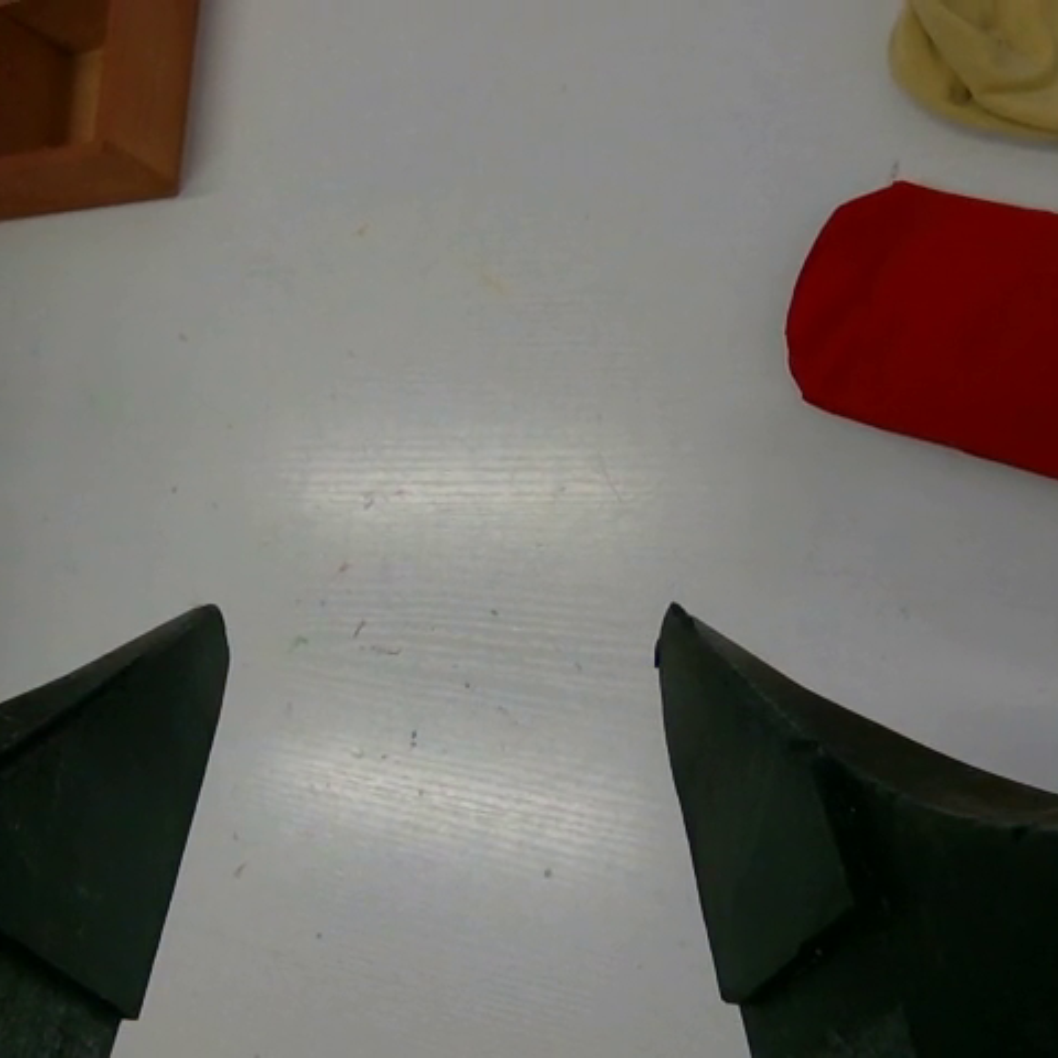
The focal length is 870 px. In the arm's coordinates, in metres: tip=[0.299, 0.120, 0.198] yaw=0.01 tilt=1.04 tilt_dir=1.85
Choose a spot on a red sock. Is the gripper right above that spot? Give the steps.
Red sock: at (988, 329)
Spot straight below the gripper: (676, 624)
Gap right in the image ≈ 0.105 m
Gap up in the image ≈ 0.094 m
Image right, in the arm's axes = (cos(yaw), sin(yaw)) = (cos(0.01), sin(0.01)) = (1.000, 0.010)
Image up, in the arm's axes = (-sin(yaw), cos(yaw)) = (-0.010, 1.000)
Move = gap right × image right + gap up × image up = 0.105 × (1.000, 0.010) + 0.094 × (-0.010, 1.000) = (0.104, 0.095) m
Goal = tip + move = (0.299, 0.120) + (0.104, 0.095) = (0.403, 0.215) m
Distance to move = √(0.104² + 0.095²) = 0.141 m
Lined up (within 0.02 m)? 0.141 ≥ 0.02, so no
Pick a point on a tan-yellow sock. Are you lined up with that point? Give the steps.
Tan-yellow sock: at (1021, 67)
Spot straight below the gripper: (676, 624)
Gap right in the image ≈ 0.118 m
Gap up in the image ≈ 0.176 m
Image right, in the arm's axes = (cos(yaw), sin(yaw)) = (cos(0.01), sin(0.01)) = (1.000, 0.010)
Image up, in the arm's axes = (-sin(yaw), cos(yaw)) = (-0.010, 1.000)
Move = gap right × image right + gap up × image up = 0.118 × (1.000, 0.010) + 0.176 × (-0.010, 1.000) = (0.116, 0.177) m
Goal = tip + move = (0.299, 0.120) + (0.116, 0.177) = (0.415, 0.297) m
Distance to move = √(0.116² + 0.177²) = 0.212 m
Lined up (within 0.02 m)? 0.212 ≥ 0.02, so no
